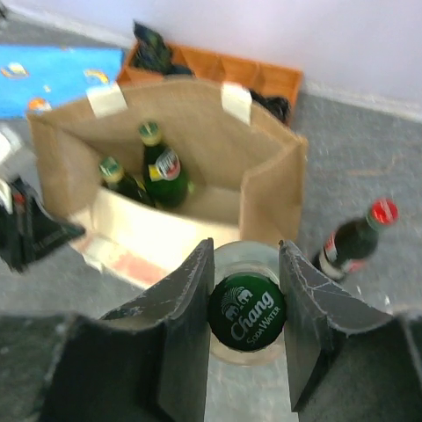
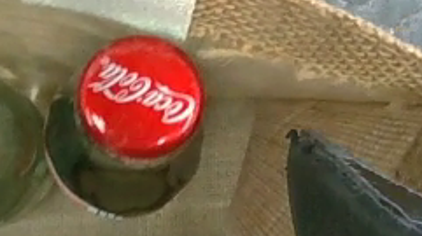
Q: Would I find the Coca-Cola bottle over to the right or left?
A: Left.
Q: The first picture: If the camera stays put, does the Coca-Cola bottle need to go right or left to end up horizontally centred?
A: Left.
